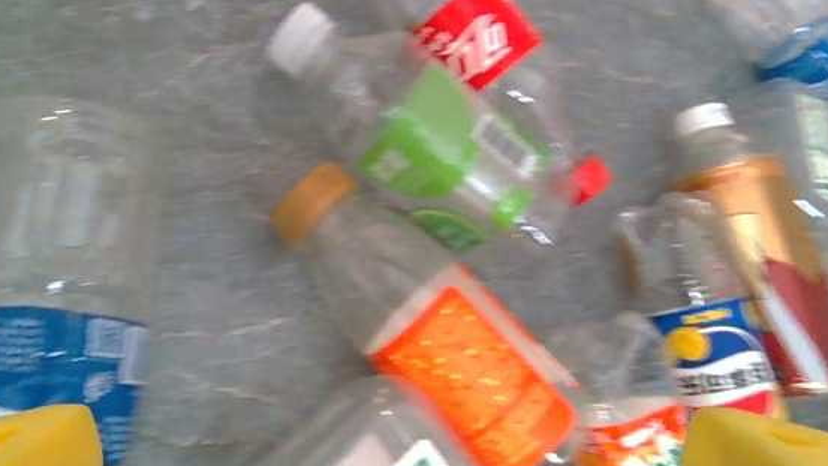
For a person standing opposite the camera and facing it, which side of the blue-labelled bottle located at <30, 364> is the red-labelled bottle located at <476, 32> on from their point of view, left or right?
(A) left
(B) right
=> A
Which of the blue-labelled bottle located at <30, 364> or the green-labelled bottle located at <434, 155> could the wrist camera touch with a shorter straight move?
(A) the green-labelled bottle
(B) the blue-labelled bottle
=> B
If this photo were flipped left-to-right, on which side would the blue-labelled bottle located at <30, 364> appear, right or left?
(A) left
(B) right
=> B
If the blue-labelled bottle located at <30, 364> and the green-labelled bottle located at <434, 155> were lined up directly in front of the lens without changing how far each is from it, which would be at least partly hidden, the blue-labelled bottle located at <30, 364> or the green-labelled bottle located at <434, 155>?
(A) the green-labelled bottle
(B) the blue-labelled bottle
=> A
